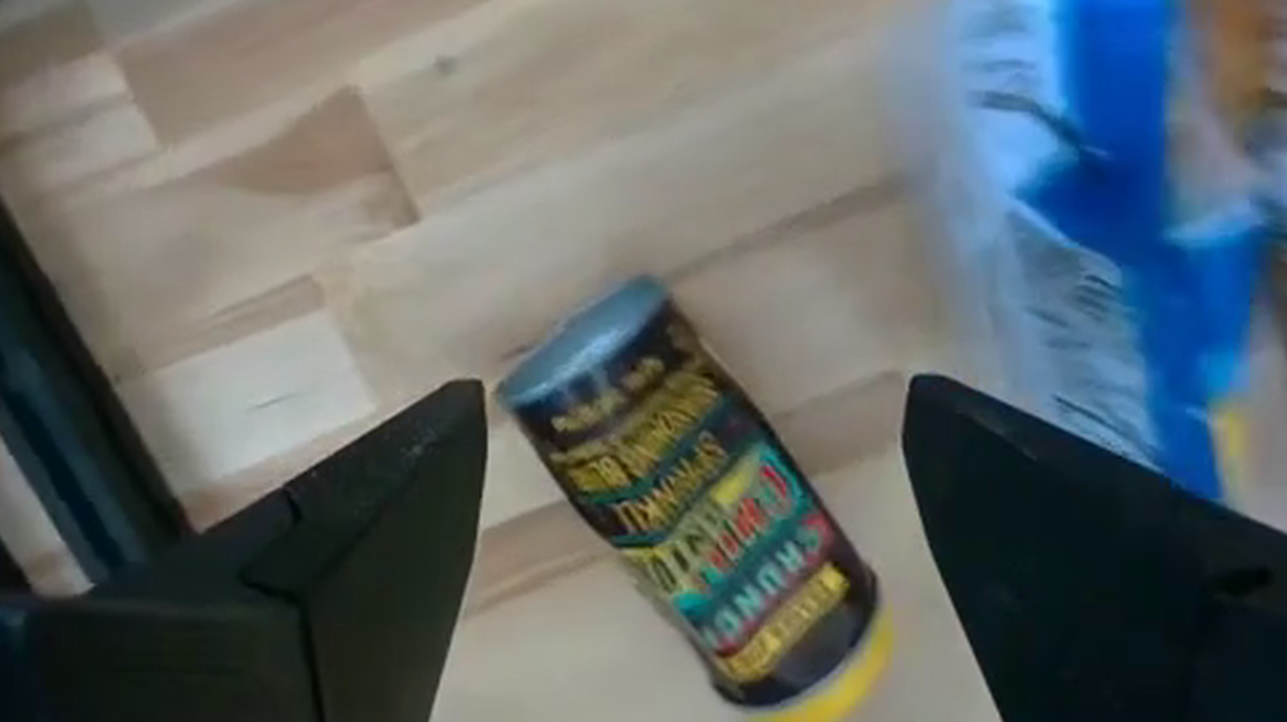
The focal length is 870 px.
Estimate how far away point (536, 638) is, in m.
0.252
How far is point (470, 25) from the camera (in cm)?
21.6
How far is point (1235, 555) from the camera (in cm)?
6.2
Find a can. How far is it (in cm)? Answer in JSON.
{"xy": [696, 512], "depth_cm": 19.8}
